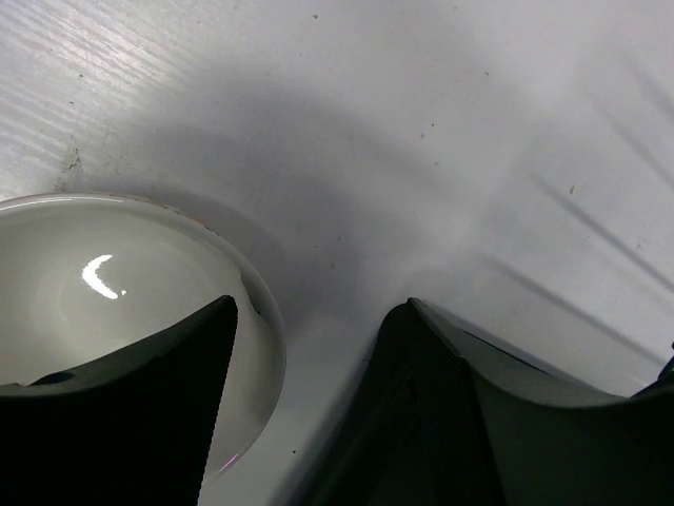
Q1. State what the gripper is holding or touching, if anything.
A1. Possibly the bowl's rim, between its open fingers; contact isn't clear.

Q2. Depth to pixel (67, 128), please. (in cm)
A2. around 15.3 cm

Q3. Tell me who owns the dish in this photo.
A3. I can't tell who owns it from the photo.

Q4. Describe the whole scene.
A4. A glossy white bowl sits on a pale, speckled surface at the left, partly cut off by the photo's edge. Two dark gripper fingers reach in from the bottom, one of them overlapping the bowl in view. Soft shadows fall across the surface, with darker streaks at the right.

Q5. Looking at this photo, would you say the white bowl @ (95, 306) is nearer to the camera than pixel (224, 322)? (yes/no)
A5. no

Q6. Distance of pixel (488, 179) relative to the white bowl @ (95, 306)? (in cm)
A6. around 19.8 cm

